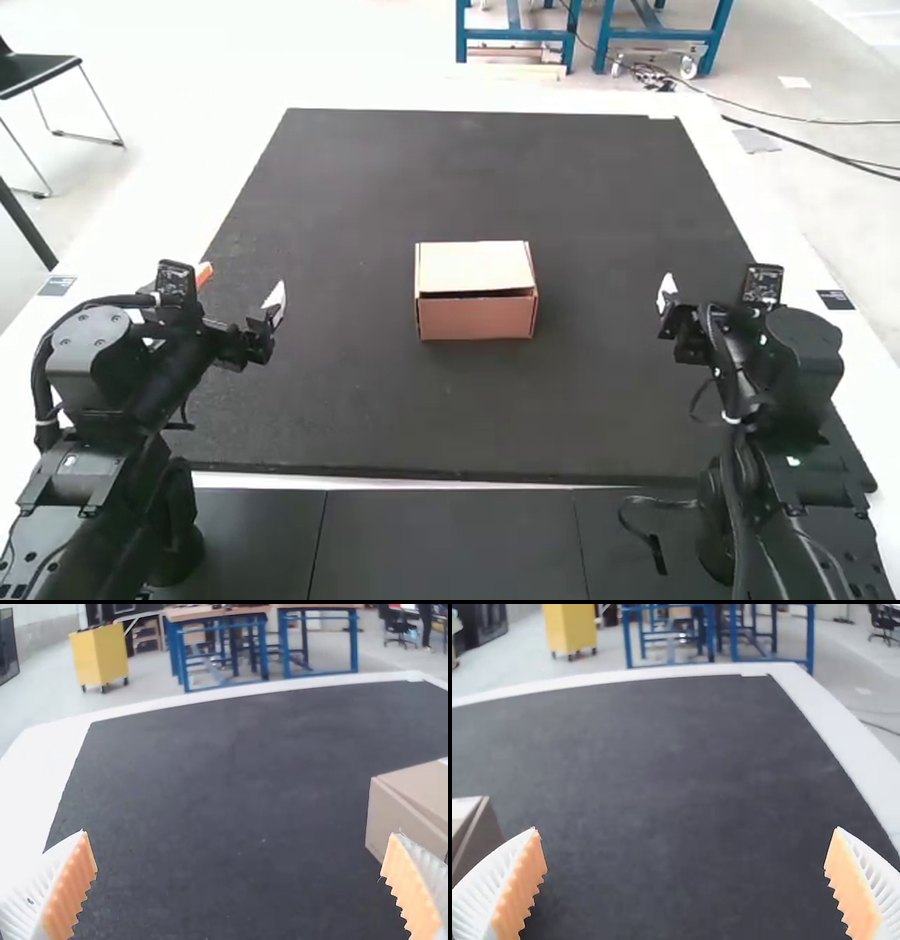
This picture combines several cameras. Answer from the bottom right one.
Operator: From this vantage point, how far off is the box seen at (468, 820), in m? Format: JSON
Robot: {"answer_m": 0.294}
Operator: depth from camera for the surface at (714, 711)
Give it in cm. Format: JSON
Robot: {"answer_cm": 72.0}
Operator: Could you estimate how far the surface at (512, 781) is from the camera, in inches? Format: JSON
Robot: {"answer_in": 21.1}
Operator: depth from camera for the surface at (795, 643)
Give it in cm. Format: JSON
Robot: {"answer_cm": 417.3}
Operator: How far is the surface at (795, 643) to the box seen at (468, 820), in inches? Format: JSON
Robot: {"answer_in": 177.2}
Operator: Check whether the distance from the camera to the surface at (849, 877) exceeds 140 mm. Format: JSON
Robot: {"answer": false}
